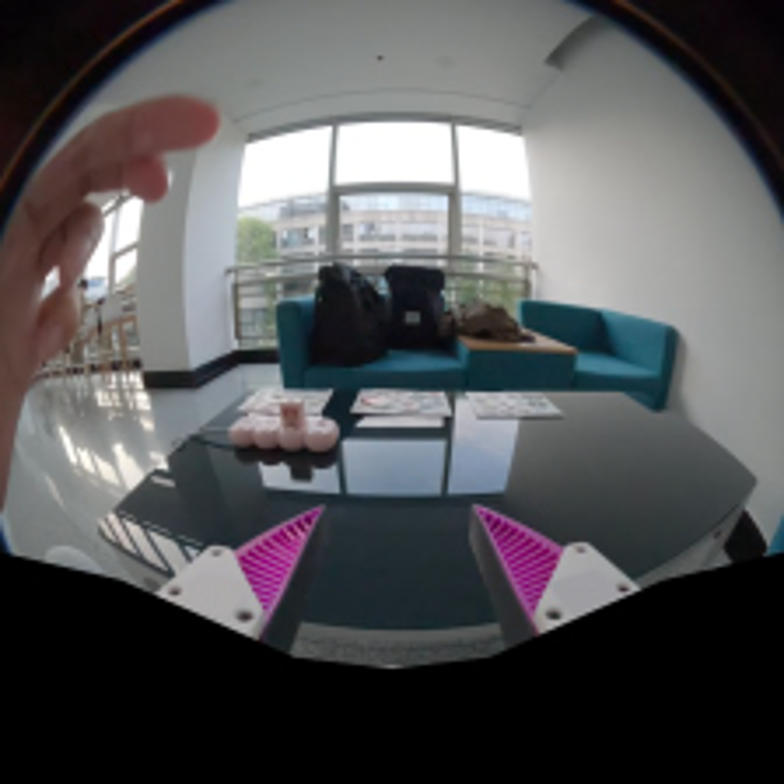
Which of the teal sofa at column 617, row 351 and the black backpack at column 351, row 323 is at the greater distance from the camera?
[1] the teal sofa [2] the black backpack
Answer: [1] the teal sofa
